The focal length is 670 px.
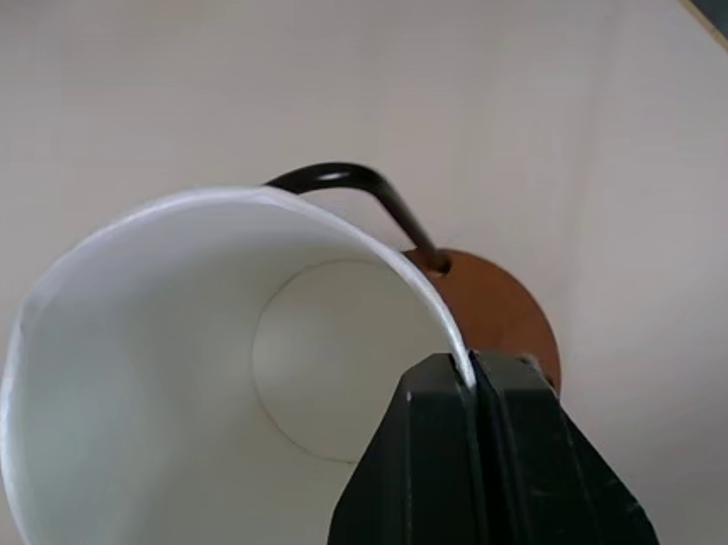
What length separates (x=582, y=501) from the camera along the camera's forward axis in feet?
0.20

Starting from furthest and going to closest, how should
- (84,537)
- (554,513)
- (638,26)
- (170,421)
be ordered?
(638,26), (170,421), (84,537), (554,513)

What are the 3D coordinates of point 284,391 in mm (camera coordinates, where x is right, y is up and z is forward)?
(-20, -30, 165)

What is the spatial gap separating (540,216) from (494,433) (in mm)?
214

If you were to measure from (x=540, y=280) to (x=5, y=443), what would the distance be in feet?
0.70

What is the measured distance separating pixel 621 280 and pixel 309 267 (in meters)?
0.15

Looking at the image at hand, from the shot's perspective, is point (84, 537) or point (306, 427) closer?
point (84, 537)

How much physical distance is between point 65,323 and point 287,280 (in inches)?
2.79

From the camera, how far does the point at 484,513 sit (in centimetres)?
6.2

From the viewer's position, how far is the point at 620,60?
0.904ft

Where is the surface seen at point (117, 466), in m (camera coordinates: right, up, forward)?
(-0.041, -0.032, 0.110)

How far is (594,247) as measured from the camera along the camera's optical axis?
0.866 ft

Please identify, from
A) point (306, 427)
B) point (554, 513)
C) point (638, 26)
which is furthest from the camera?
point (638, 26)

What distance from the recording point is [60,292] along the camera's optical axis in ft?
0.31

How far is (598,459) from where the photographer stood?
0.07 metres

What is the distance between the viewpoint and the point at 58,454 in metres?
0.10

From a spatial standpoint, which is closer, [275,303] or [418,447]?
[418,447]

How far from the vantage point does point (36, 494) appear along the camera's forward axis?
9.6 cm

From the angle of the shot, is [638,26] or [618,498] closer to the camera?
[618,498]

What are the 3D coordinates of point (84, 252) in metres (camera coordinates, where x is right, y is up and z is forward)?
(-0.038, 0.003, 0.092)

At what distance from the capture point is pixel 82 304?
3.90 inches

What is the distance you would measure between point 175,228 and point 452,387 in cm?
4.5

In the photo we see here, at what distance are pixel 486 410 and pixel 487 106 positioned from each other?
232 millimetres
